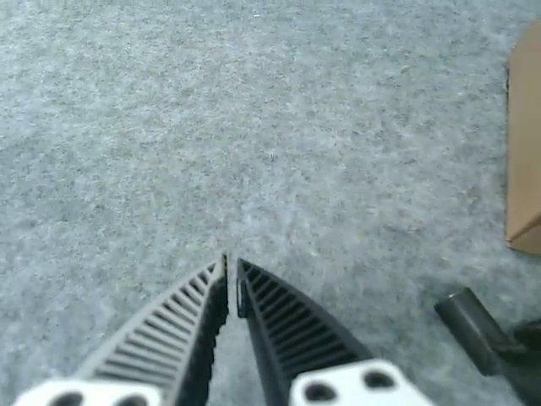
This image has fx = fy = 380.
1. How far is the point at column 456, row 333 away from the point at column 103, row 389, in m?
I get 0.133 metres.
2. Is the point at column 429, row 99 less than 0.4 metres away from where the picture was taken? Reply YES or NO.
YES
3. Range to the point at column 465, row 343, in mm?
It's 149 millimetres away.
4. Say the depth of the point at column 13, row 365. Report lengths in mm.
The depth is 152 millimetres.
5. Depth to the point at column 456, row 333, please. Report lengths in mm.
It's 151 millimetres away.
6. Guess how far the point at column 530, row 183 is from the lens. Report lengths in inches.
Close to 6.5 inches.
